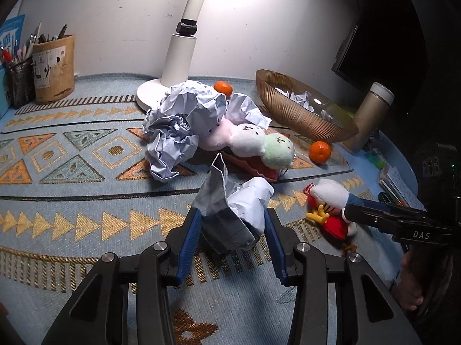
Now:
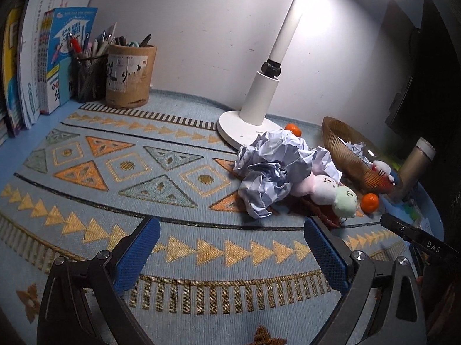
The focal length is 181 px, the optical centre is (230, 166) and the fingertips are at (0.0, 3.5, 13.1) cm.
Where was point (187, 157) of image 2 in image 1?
[101, 133]
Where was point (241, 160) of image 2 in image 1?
[147, 123]
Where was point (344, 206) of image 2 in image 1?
[275, 155]
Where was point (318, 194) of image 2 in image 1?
[238, 145]
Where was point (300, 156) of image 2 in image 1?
[198, 102]
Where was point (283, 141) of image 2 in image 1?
[182, 90]
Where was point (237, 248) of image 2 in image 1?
[142, 218]
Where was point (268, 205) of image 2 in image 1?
[176, 165]
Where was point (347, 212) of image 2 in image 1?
[280, 161]
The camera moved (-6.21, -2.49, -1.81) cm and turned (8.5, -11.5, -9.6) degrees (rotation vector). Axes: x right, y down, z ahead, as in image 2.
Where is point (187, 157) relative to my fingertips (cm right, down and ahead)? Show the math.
Match in image 1: (101, 133)
Lens distortion: too large to triangulate
Estimated depth ≈ 24.3 cm
Right of the camera = (x - centre x) · depth / focal length = (187 - 230) · 24.3 / 181 = -5.8 cm
Down from the camera = (y - centre y) · depth / focal length = (157 - 166) · 24.3 / 181 = -1.2 cm
Offset = (right, down, depth) - fingertips = (-5.8, -1.2, 24.3) - (0.0, 3.5, 13.1) = (-5.8, -4.7, 11.2) cm
Would closing now pinch that exact spot? no
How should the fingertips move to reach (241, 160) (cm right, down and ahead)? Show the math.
Match in image 1: (147, 123)
Lens distortion: too large to triangulate
Estimated depth ≈ 22.7 cm
Right of the camera ≈ 1.4 cm
Down from the camera ≈ -0.6 cm
Offset = (right, down, depth) - fingertips = (1.4, -0.6, 22.7) - (0.0, 3.5, 13.1) = (1.4, -4.1, 9.6) cm
Would closing now pinch that exact spot? no
